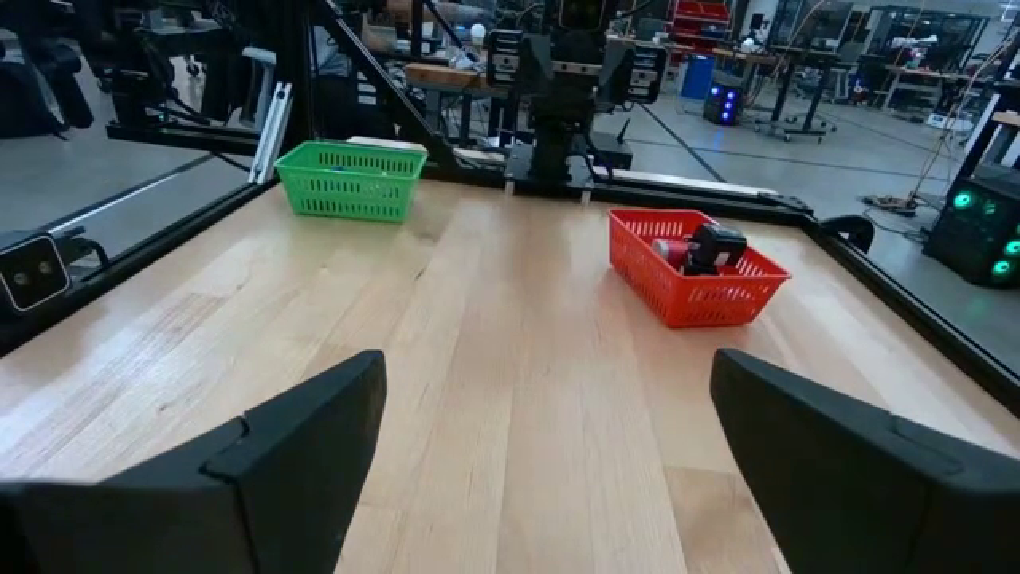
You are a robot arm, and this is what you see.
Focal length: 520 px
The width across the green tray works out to 15.2cm.
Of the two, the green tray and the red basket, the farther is the green tray.
